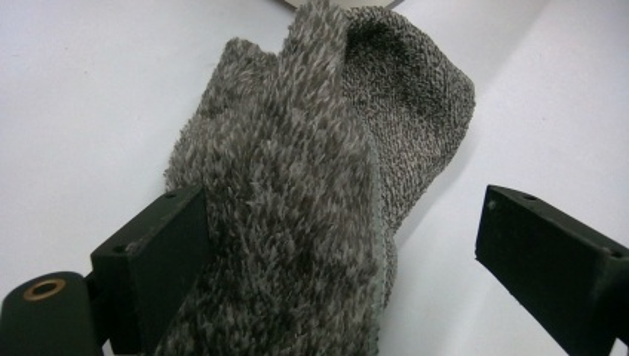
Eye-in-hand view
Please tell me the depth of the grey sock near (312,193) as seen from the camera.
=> roughly 9.9 centimetres
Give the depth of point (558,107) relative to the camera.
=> roughly 21.5 centimetres
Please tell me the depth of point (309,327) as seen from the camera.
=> roughly 9.7 centimetres
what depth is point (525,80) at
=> roughly 22.5 centimetres
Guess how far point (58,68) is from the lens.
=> roughly 18.5 centimetres
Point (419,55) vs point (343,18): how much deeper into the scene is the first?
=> roughly 3.5 centimetres
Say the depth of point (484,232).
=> roughly 9.2 centimetres
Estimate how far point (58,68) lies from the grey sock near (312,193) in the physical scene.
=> roughly 18.4 centimetres
